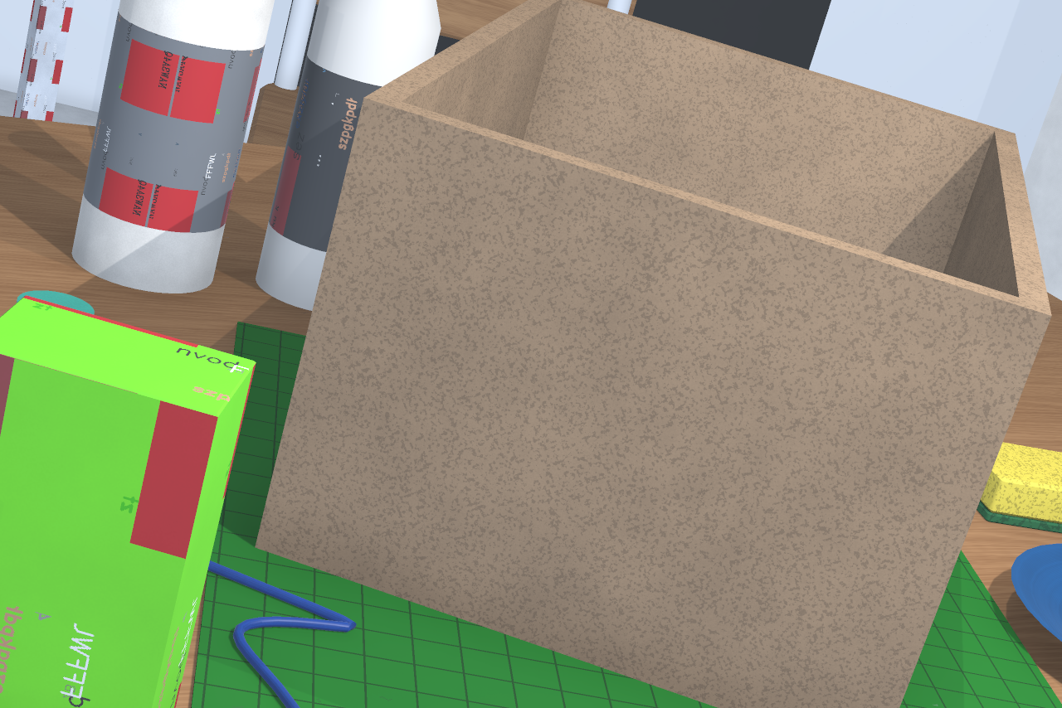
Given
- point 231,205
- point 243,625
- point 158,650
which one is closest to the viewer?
point 158,650

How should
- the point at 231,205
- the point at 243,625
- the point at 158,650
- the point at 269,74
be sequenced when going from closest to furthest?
the point at 158,650 → the point at 243,625 → the point at 231,205 → the point at 269,74

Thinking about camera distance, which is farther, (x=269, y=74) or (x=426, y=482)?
(x=269, y=74)

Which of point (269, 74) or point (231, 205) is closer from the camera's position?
point (231, 205)

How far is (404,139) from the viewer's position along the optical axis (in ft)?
2.647

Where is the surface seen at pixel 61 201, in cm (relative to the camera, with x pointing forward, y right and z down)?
(125.4, -31.0, -10.1)

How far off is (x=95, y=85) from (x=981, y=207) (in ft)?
9.330

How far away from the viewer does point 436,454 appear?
84.7 centimetres

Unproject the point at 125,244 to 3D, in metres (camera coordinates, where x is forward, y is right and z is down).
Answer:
(1.135, -0.243, -0.066)

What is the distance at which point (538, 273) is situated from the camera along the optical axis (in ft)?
2.665

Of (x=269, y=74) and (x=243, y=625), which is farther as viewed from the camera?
(x=269, y=74)

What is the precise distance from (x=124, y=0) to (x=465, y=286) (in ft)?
1.295

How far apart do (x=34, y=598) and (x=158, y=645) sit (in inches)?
1.81

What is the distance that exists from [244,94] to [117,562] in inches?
20.87

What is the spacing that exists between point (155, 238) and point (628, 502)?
42.3 centimetres

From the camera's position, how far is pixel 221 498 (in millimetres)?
690

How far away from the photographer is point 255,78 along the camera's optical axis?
1136 millimetres

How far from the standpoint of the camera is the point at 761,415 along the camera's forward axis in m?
0.811

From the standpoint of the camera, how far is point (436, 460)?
848 millimetres

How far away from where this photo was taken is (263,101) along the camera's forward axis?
2.285 meters

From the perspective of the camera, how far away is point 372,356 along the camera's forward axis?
839mm

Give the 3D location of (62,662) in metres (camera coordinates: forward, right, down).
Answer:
(0.665, -0.164, 0.108)

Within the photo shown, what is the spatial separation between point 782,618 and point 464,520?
0.148m
